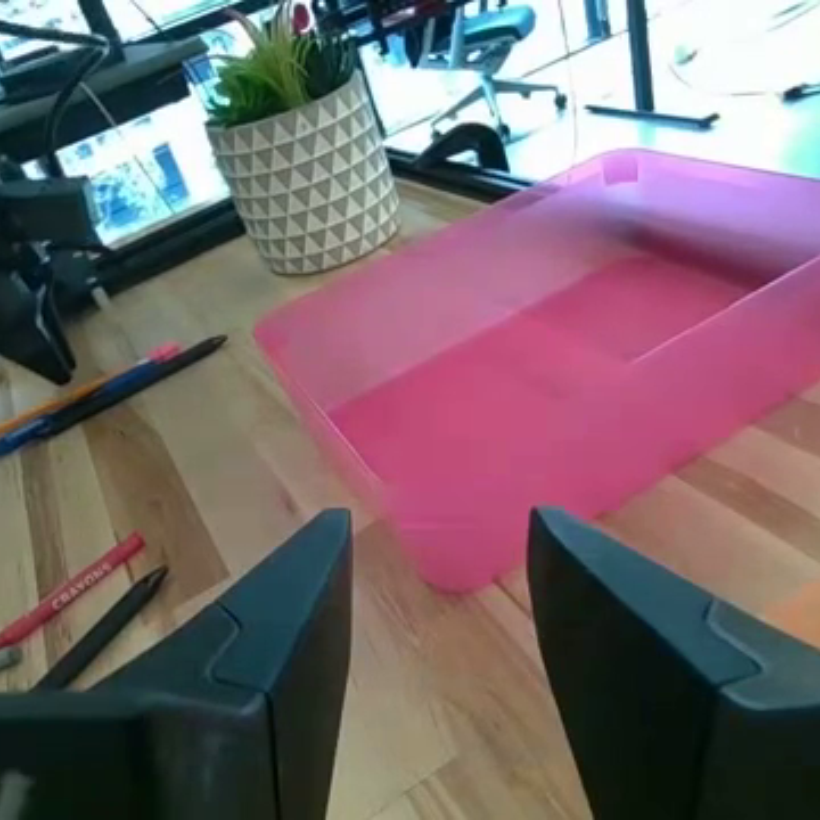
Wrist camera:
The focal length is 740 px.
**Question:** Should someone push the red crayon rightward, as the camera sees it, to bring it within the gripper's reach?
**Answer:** yes

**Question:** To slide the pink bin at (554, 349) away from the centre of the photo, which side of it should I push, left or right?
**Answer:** left

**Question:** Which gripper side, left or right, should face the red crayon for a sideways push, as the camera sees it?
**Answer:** left

